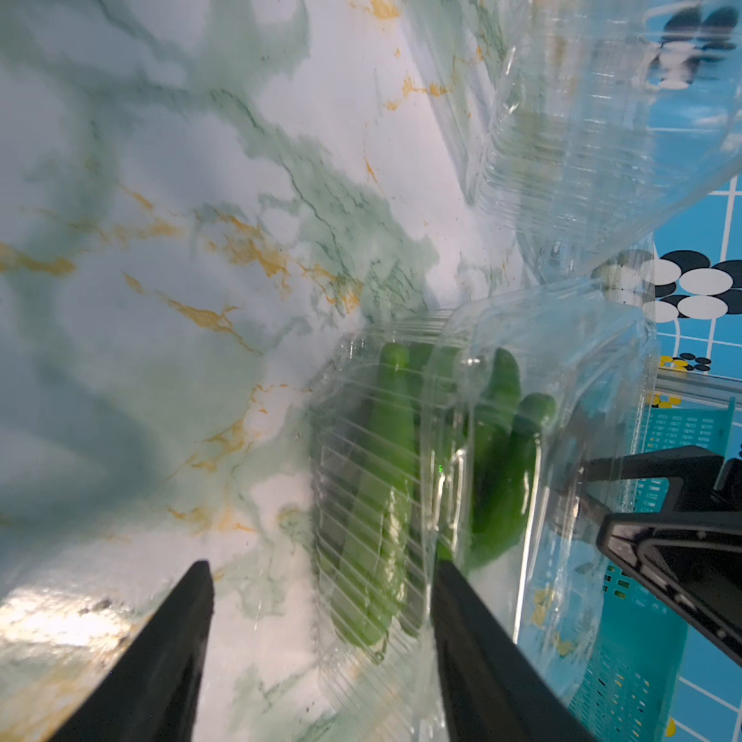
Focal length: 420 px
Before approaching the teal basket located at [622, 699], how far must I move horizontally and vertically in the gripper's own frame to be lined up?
Right by 10.5 inches, then down by 12.9 inches.
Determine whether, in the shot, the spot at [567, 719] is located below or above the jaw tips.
Below.
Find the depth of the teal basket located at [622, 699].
Roughly 14.1 inches.
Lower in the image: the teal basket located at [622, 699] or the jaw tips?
The teal basket located at [622, 699].
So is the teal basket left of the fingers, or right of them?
Right.
